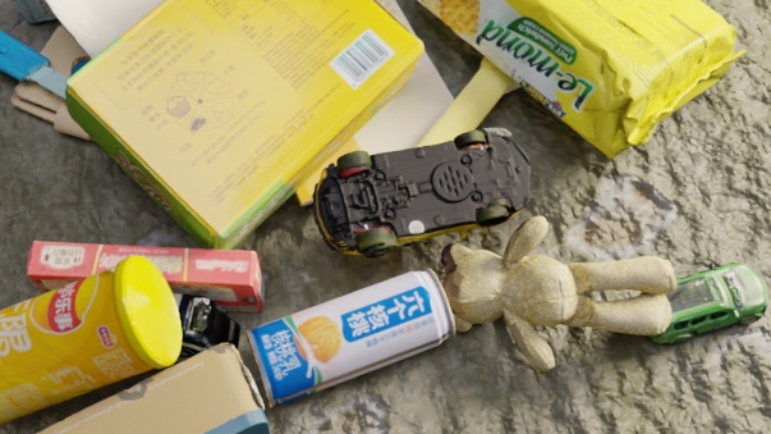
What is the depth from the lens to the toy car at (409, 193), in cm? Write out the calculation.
Opposite edges: (313, 211), (531, 172)
Real size parallel to the image plane: about 15.4 cm
Size in the image = sqrt((531 - 313)^2 + (211 - 172)^2) = 221 px
Focal length: about 1170 px
Depth = focal length * real size / size in the image = 1170 * 15.4 / 221 = 81.5 cm
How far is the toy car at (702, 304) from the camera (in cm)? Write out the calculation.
Opposite edges: (652, 338), (767, 307)
Real size parallel to the image plane: about 8.2 cm
Size in the image = sqrt((767 - 652)^2 + (338 - 307)^2) = 119 px
Depth = focal length * real size / size in the image = 1170 * 8.2 / 119 = 80.6 cm
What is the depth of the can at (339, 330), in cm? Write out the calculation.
Opposite edges: (257, 369), (447, 300)
Real size parallel to the image plane: about 13.7 cm
Size in the image = sqrt((447 - 257)^2 + (369 - 300)^2) = 202 px
Depth = focal length * real size / size in the image = 1170 * 13.7 / 202 = 79.4 cm
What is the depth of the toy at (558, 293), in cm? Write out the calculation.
Opposite edges: (442, 283), (677, 283)
Real size parallel to the image plane: about 15.9 cm
Size in the image = 677 - 442 = 235 px
Depth = focal length * real size / size in the image = 1170 * 15.9 / 235 = 79.2 cm
